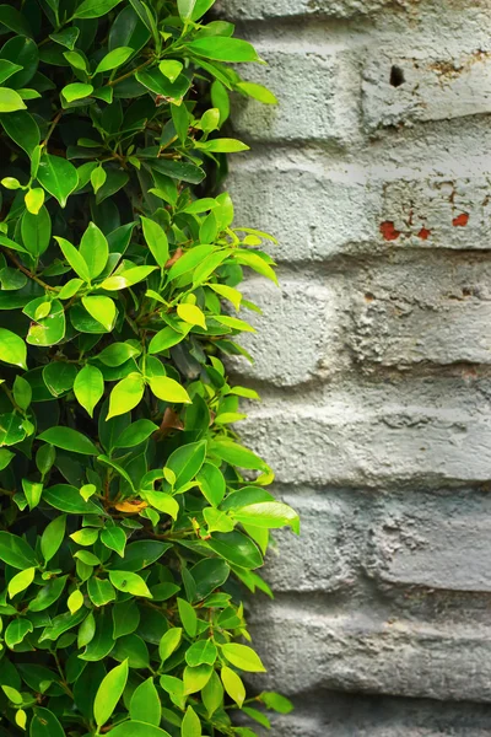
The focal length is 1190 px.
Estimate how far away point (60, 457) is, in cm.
78.8
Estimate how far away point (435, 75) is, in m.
0.86
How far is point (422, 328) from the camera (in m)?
0.88
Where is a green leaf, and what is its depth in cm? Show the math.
Pixel: (224, 49)
Opposite edges: (187, 46), (257, 54)
Size in pixels = sqrt((257 - 187)^2 + (54 - 46)^2) = 70 px
Physical size ≈ 4.5 cm
Distance = focal length * physical size / size in pixels = 1190 * 4.5 / 70 = 76.5 cm
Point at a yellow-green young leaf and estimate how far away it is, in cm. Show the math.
Pixel: (109, 693)
Opposite edges: (97, 726), (125, 660)
Size in pixels = sqrt((125 - 97)^2 + (726 - 660)^2) = 72 px
Physical size ≈ 4.6 cm
Distance = focal length * physical size / size in pixels = 1190 * 4.6 / 72 = 76.0 cm
